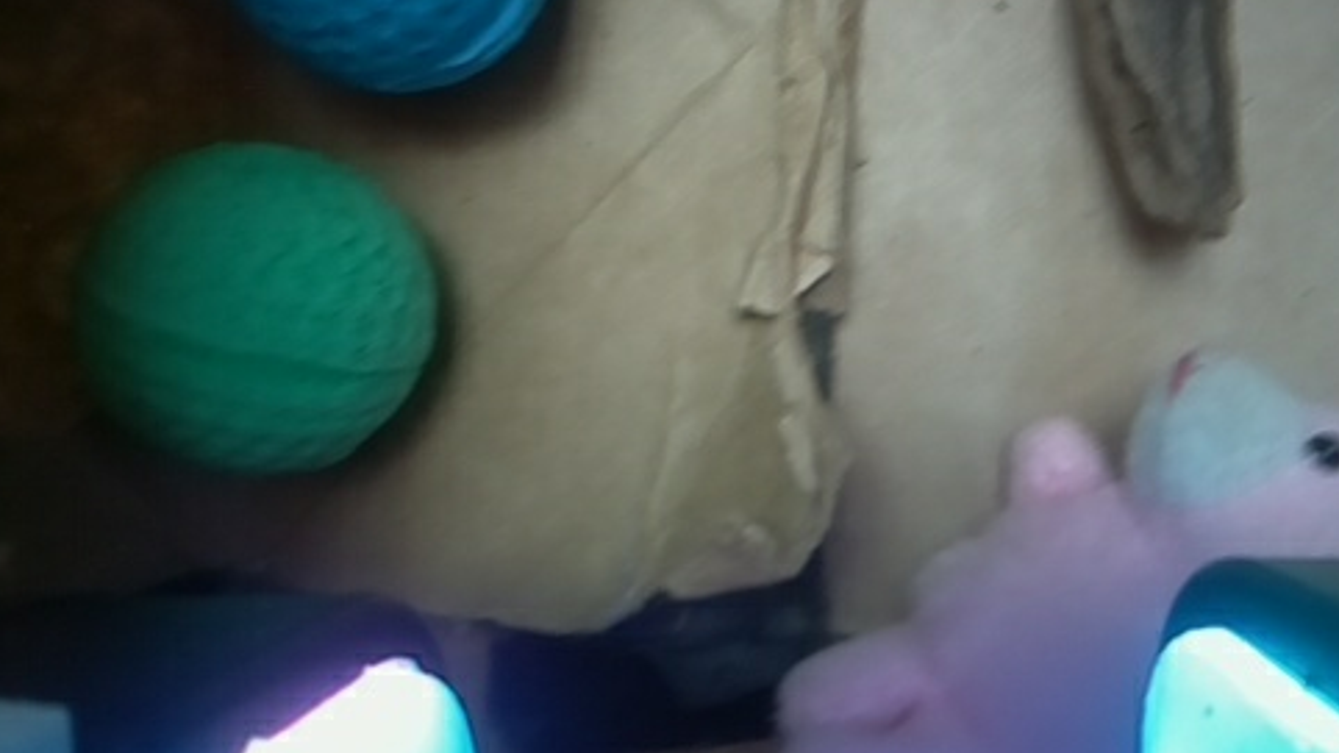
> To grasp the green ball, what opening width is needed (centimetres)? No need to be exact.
4
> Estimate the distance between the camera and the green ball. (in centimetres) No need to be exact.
10
